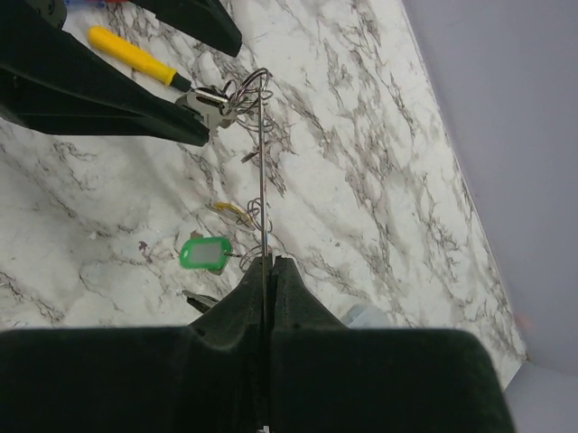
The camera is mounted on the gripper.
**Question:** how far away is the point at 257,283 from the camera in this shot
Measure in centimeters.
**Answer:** Roughly 10.7 centimeters from the viewpoint.

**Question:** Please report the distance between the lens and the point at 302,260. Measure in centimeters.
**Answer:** Roughly 45.2 centimeters.

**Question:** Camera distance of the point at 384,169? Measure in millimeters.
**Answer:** Estimated at 522 millimeters.

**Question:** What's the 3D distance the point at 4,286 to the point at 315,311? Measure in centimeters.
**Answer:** ~33.7 centimeters

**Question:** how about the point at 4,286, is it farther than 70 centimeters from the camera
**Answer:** No.

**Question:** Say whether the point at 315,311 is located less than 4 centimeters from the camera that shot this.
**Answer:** No.

